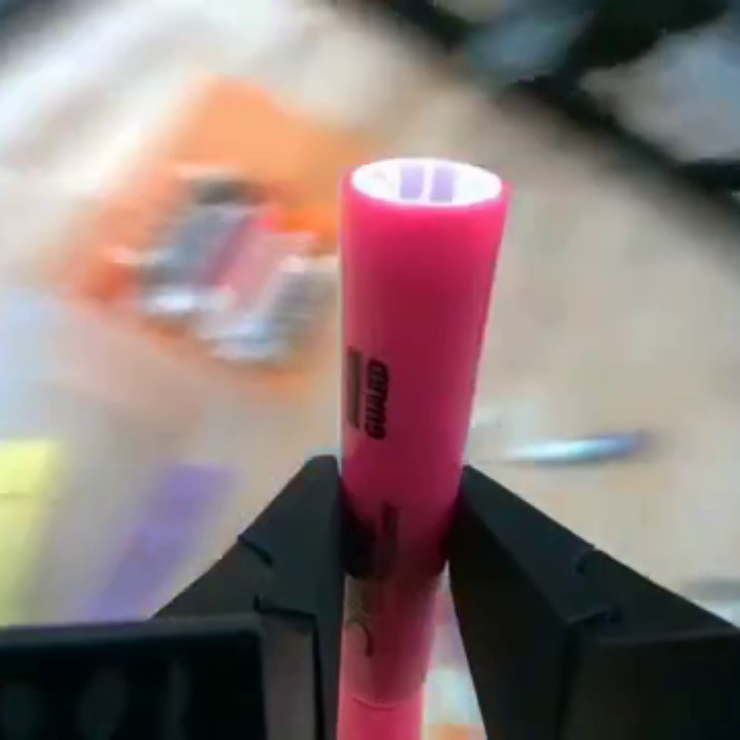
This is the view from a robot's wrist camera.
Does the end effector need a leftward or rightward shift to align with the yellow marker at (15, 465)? left
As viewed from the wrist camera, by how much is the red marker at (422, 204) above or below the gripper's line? up: 1.9 in
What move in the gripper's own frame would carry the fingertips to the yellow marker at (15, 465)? left: 6.6 in, then down: 3.6 in, then forward: 7.3 in
